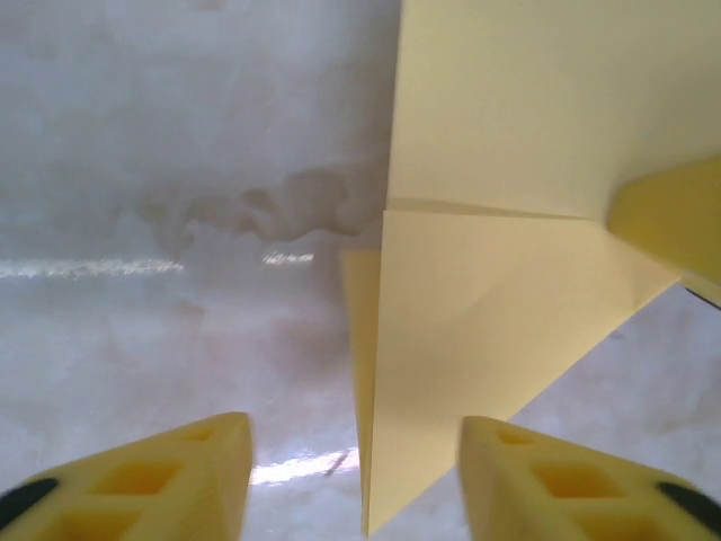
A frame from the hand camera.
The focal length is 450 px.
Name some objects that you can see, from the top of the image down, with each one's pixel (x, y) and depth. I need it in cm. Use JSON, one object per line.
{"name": "yellow block", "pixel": [673, 216], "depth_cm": 9.3}
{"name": "yellow block", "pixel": [478, 315], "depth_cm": 12.0}

